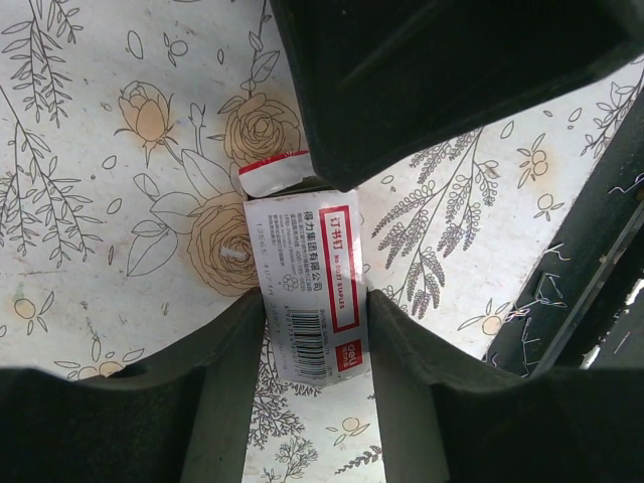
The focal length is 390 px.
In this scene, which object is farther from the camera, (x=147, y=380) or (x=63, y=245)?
(x=63, y=245)

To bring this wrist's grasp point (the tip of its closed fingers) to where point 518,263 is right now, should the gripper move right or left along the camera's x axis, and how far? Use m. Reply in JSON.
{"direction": "right", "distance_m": 0.078}

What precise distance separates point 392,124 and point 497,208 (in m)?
0.073

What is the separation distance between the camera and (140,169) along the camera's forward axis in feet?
0.446

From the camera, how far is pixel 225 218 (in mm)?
142

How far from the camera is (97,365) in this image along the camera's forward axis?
6.24 inches

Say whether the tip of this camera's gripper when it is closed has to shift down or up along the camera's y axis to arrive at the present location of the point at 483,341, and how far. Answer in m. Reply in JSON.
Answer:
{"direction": "down", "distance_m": 0.020}

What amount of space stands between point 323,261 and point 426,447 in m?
0.071

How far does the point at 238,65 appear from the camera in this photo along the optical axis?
127 millimetres

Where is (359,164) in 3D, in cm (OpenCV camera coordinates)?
(0.9, -2.2, 10.2)

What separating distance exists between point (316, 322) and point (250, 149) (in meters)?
0.063

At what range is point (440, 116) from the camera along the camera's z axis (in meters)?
0.084

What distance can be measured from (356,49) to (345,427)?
5.89 inches

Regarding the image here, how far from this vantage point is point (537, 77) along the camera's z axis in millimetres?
64

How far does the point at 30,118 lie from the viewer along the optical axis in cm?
13.0

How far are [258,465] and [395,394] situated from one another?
0.118 m

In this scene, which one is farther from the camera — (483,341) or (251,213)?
(483,341)

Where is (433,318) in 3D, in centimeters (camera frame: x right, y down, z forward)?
(4.3, 2.8, 15.5)

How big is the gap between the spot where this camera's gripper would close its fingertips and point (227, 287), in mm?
33

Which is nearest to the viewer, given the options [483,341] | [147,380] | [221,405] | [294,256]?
[147,380]

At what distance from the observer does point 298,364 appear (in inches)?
5.48

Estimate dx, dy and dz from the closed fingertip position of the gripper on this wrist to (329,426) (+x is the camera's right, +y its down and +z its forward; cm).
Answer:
(0.6, 5.9, 2.0)

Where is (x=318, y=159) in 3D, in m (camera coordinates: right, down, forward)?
(-0.002, -0.024, 0.106)

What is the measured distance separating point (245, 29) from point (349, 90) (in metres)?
0.059

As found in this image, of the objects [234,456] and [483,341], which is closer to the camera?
[234,456]

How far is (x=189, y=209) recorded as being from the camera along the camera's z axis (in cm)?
14.1

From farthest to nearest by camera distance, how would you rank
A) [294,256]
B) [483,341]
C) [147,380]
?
1. [483,341]
2. [294,256]
3. [147,380]
